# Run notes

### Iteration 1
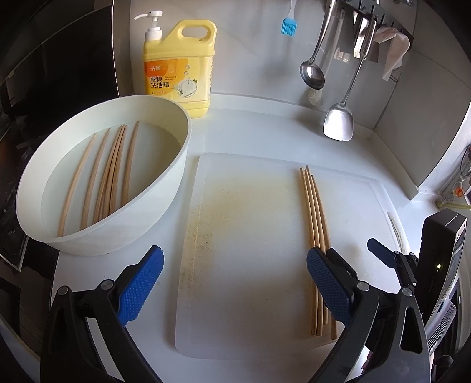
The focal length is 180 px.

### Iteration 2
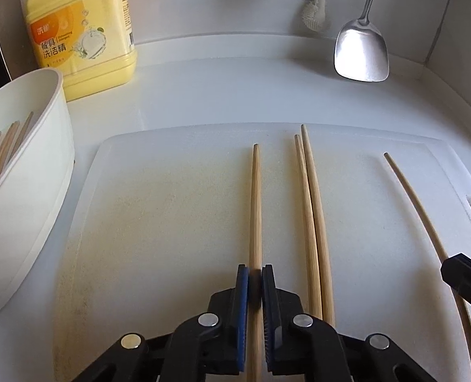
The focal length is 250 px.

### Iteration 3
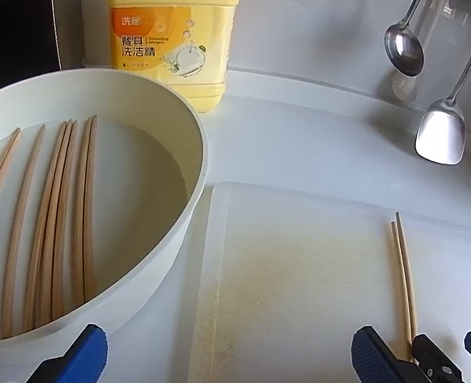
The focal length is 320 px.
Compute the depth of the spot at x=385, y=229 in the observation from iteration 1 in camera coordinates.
Approximately 233 millimetres
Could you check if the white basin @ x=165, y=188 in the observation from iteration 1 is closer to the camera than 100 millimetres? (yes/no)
No
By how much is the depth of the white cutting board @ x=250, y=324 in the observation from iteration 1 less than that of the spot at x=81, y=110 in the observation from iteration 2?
123 millimetres
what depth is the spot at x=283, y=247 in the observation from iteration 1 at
Approximately 195 millimetres
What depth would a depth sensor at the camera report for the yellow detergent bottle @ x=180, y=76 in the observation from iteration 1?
Approximately 273 millimetres
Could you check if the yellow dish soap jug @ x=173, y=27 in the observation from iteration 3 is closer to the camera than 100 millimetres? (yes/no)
No
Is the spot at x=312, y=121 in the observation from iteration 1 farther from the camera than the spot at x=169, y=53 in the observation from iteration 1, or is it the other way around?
The spot at x=312, y=121 in the observation from iteration 1
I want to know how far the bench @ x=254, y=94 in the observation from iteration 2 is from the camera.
Approximately 268 millimetres
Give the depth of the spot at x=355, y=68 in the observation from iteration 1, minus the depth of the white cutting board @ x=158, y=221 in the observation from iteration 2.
155 millimetres
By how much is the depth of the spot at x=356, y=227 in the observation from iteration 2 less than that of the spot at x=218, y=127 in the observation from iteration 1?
202 millimetres
